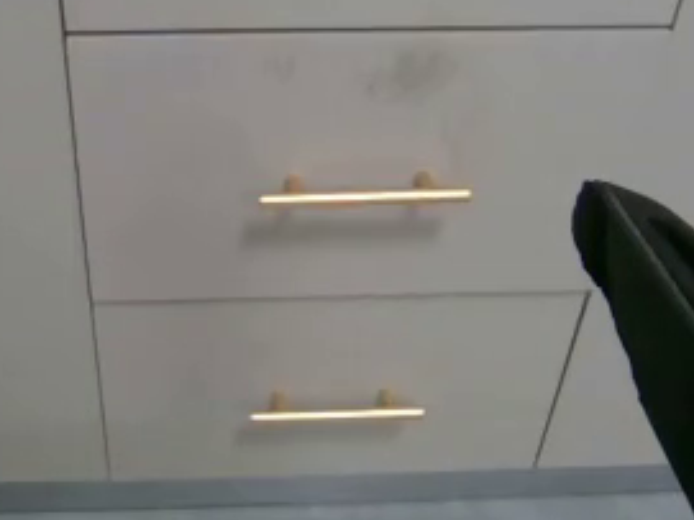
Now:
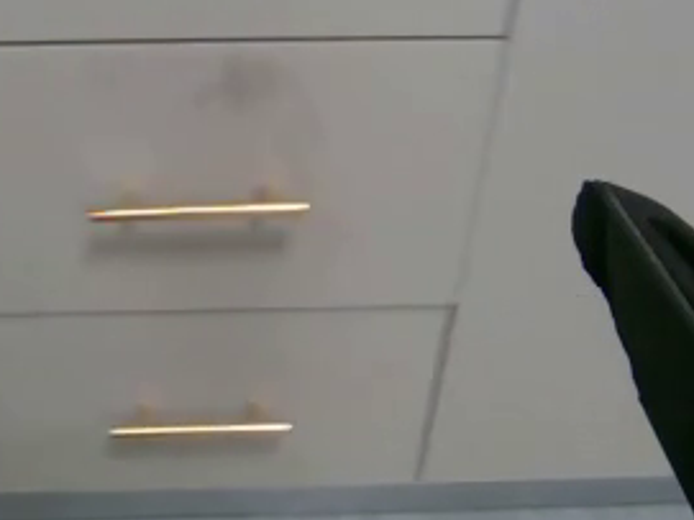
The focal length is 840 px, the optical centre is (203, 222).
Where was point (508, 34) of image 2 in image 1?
[673, 24]
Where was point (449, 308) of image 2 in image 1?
[584, 294]
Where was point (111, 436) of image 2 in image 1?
[246, 422]
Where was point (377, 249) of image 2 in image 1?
[522, 236]
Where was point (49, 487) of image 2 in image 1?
[173, 475]
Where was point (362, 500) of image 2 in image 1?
[478, 486]
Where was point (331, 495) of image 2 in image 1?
[448, 481]
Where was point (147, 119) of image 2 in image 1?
[316, 107]
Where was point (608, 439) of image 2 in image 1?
out of view
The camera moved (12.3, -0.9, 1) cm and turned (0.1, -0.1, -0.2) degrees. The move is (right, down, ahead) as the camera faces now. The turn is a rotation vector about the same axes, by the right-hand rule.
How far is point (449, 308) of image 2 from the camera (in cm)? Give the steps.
Same point in image 1: (584, 294)
Lens distortion: small
Without the rotation = (584, 294) rotated by (-0.1, 0.1, 0.2) degrees = (586, 297)
Disparity in x = 586 - 449 = 137 px
Pixels from centre = 586 - 203 = 383 px
Depth = (focal length * move right - pixels from centre * move ahead) / disparity = (840 * 12.3 - 383 * 1) / 137 = (10332 - 383) / 137 = 9949 / 137 = 72.6 cm
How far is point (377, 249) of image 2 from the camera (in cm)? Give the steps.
Same point in image 1: (522, 236)
Lens distortion: small
Without the rotation = (522, 236) rotated by (-0.1, 0.1, 0.2) degrees = (524, 239)
Disparity in x = 524 - 377 = 147 px
Pixels from centre = 524 - 203 = 321 px
Depth = (focal length * move right - pixels from centre * move ahead) / disparity = (840 * 12.3 - 321 * 1) / 147 = (10332 - 321) / 147 = 10011 / 147 = 68.1 cm
